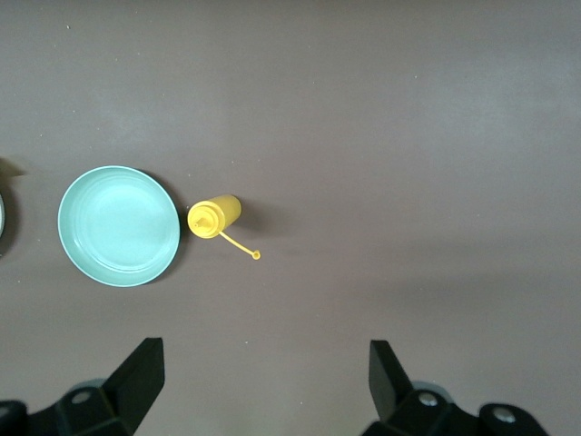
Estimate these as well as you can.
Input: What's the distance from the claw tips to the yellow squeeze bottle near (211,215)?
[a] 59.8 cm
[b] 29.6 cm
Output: b
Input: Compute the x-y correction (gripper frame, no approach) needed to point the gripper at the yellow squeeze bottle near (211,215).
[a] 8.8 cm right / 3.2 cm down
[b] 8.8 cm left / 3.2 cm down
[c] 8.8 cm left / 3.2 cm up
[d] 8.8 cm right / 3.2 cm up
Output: c
